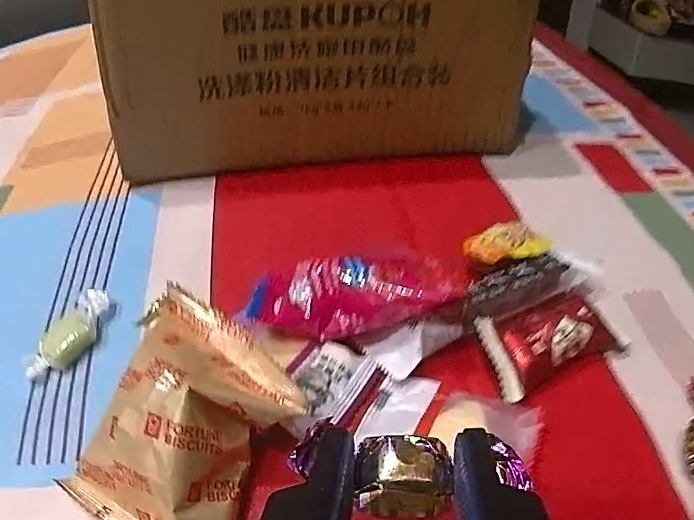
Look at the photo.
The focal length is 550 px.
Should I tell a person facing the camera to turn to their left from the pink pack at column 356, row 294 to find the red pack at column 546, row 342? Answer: Yes
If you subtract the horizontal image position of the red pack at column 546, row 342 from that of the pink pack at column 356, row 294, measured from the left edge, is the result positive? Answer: No
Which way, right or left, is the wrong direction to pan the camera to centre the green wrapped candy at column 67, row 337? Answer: Right
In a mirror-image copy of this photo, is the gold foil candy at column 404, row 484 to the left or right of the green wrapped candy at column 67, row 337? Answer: Left
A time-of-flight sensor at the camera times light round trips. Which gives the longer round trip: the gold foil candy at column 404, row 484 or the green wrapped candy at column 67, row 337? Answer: The green wrapped candy
